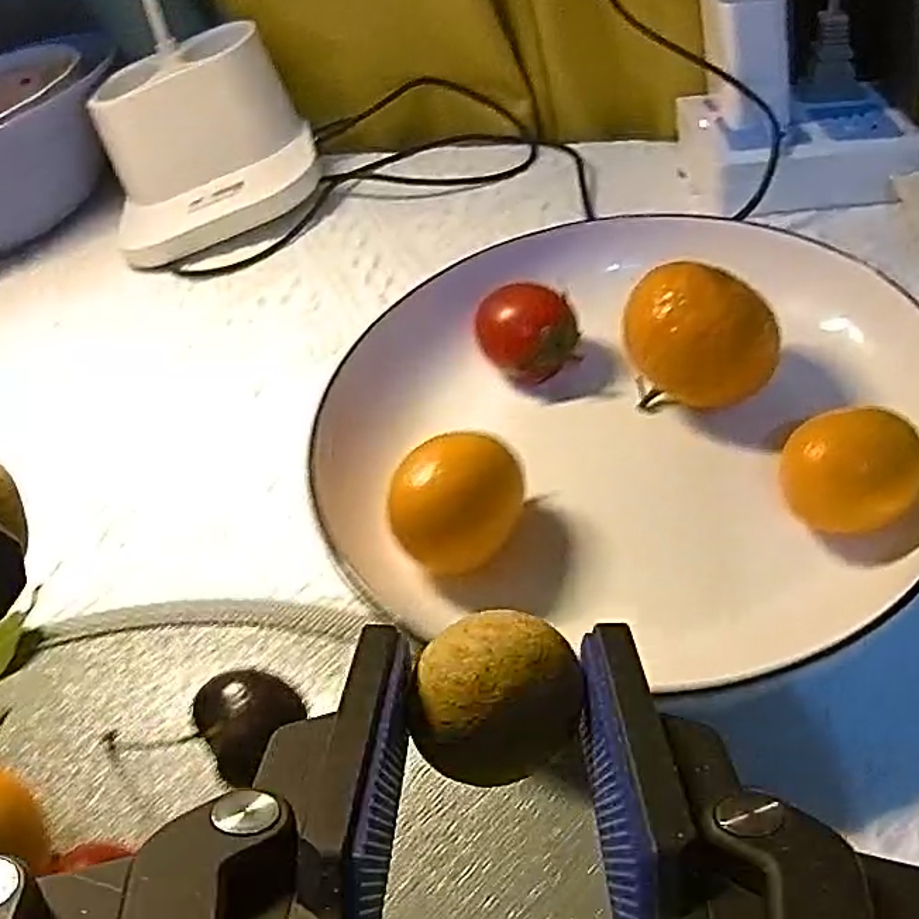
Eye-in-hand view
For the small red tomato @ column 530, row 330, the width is 3.1 cm.
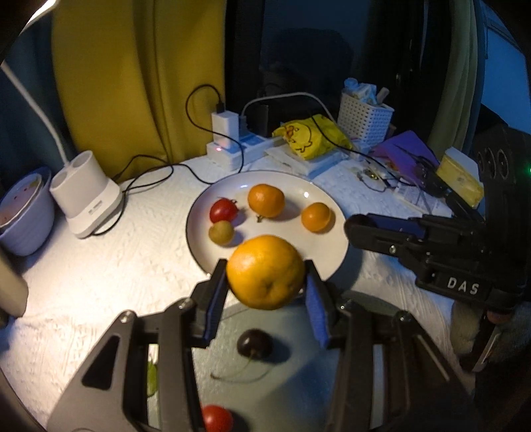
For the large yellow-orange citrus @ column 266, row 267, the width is 4.0 cm.
